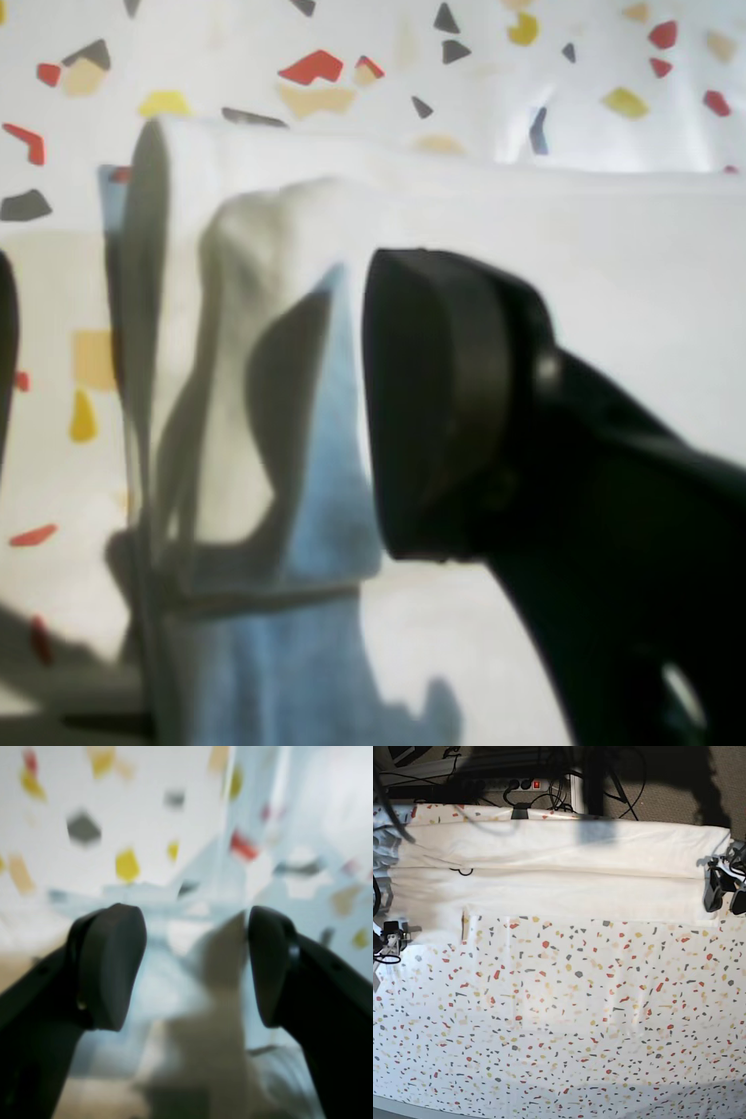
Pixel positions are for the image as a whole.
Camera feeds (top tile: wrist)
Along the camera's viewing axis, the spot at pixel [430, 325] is 8 cm out.
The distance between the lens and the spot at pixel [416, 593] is 15 cm.
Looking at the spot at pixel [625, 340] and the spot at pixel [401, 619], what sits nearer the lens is the spot at pixel [401, 619].
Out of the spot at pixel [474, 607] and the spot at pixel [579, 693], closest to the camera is the spot at pixel [579, 693].
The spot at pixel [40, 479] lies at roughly 13 cm from the camera.
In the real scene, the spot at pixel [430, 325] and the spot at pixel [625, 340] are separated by 11 cm, point to point.
